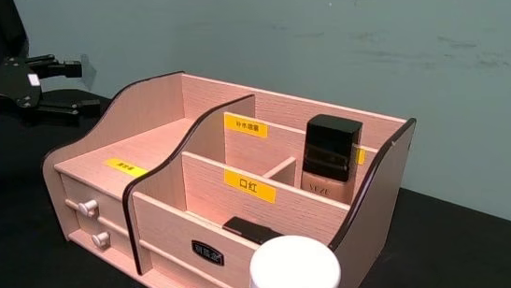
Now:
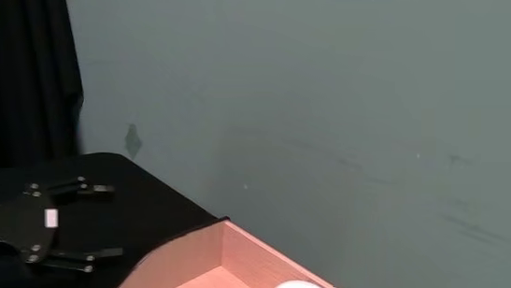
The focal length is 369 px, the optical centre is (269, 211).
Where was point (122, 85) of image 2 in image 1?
[66, 16]
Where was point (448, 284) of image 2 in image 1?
[370, 109]
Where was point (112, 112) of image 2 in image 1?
[61, 48]
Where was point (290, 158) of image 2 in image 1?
[232, 40]
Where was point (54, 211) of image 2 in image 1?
[35, 75]
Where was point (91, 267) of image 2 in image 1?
[76, 111]
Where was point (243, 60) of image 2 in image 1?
out of view
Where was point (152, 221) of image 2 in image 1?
hidden
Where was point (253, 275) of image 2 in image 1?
hidden
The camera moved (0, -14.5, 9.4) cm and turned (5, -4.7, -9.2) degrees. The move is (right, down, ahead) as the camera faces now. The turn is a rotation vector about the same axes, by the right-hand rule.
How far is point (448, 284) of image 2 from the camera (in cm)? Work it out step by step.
In image 1: (370, 109)
Lens distortion: small
Corrected for the turn = (370, 109) rotated by (-5, 4.7, 9.2) degrees = (414, 160)
Shift in y = 160 - 284 = -124 px
Pixels from centre = 160 - 211 = -51 px
Depth = (focal length * move down - pixels from centre * move ahead) / shift = (369 * (-14.5) - (-51) * 9.4) / (-124) = (-5350.5 - (-479.4)) / (-124) = -4871.1 / (-124) = 39.3 cm
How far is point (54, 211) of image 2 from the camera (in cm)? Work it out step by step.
In image 1: (35, 75)
Lens distortion: small
Corrected for the turn = (35, 75) rotated by (-5, 4.7, 9.2) degrees = (102, 85)
Shift in y = 85 - 211 = -126 px
Pixels from centre = 85 - 211 = -126 px
Depth = (focal length * move down - pixels from centre * move ahead) / shift = (369 * (-14.5) - (-126) * 9.4) / (-126) = (-5350.5 - (-1184.4)) / (-126) = -4166.1 / (-126) = 33.1 cm
